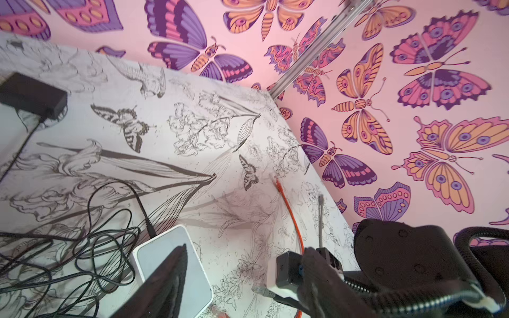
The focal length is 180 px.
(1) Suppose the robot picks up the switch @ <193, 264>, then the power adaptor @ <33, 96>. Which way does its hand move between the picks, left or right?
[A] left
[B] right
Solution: A
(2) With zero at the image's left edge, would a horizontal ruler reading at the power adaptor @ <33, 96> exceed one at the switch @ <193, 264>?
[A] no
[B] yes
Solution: A
